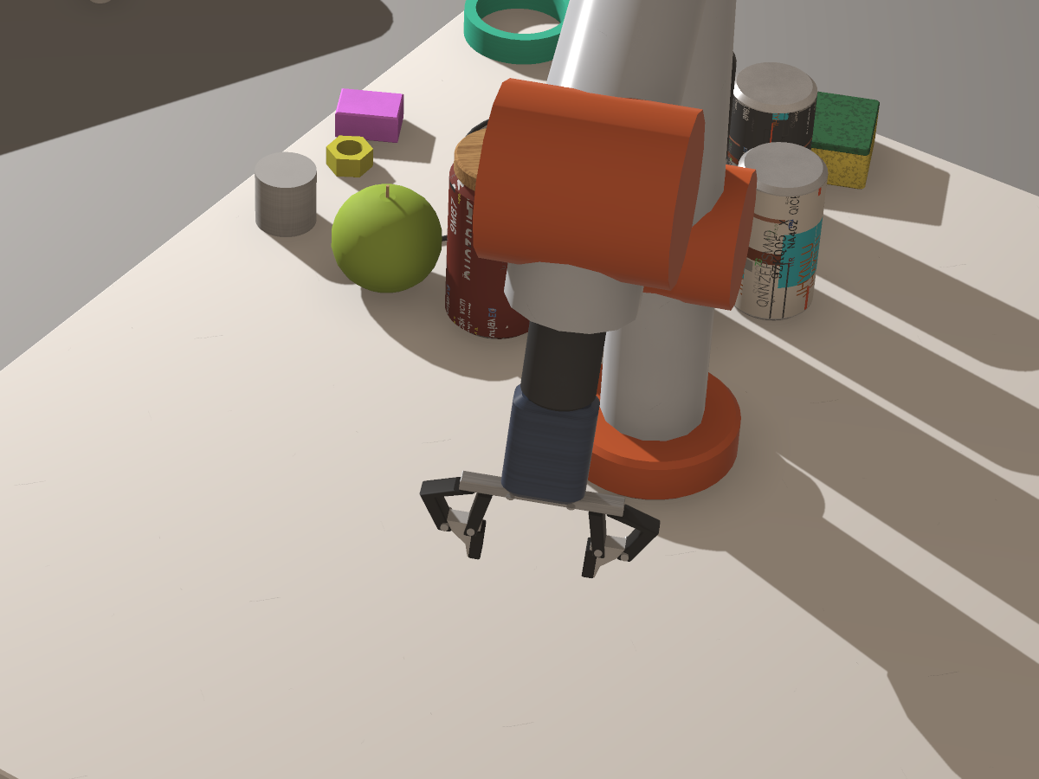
The straight-line distance between the can at 783,230 and point 30,678 is 0.65 meters.
Comparing the can at 783,230 and point 127,228, the more distant object is point 127,228.
As for point 30,678 and the cylinder at 286,194, the farther away is the cylinder at 286,194.
The range from the camera to the nut at 349,156 is 2.57 meters.
Relative to the camera, point 731,589 sits at a depth of 2.22 meters.
